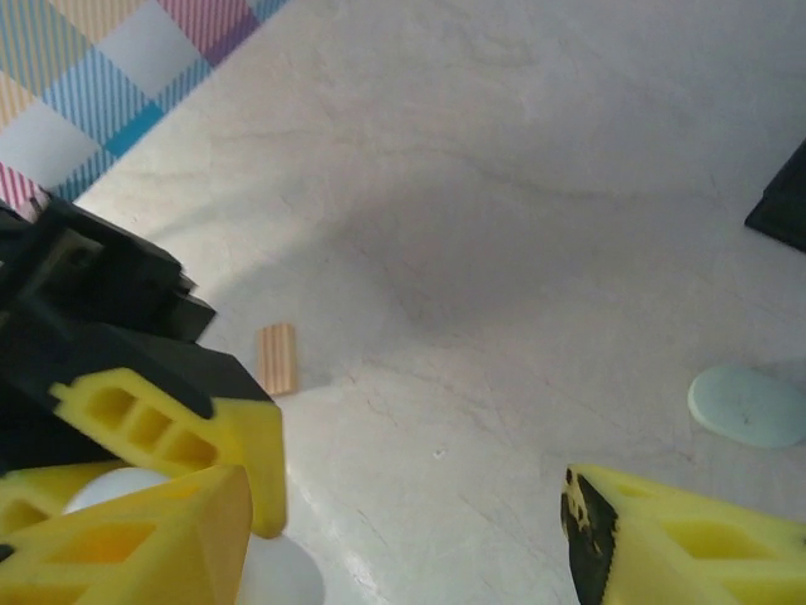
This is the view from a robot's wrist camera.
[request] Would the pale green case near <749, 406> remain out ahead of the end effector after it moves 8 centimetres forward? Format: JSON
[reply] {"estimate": true}
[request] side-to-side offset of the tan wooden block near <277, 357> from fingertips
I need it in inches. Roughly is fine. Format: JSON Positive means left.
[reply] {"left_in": 4}
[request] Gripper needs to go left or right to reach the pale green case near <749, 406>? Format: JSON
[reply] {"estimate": "right"}
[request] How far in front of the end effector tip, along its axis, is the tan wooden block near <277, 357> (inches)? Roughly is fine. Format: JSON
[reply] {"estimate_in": 11}
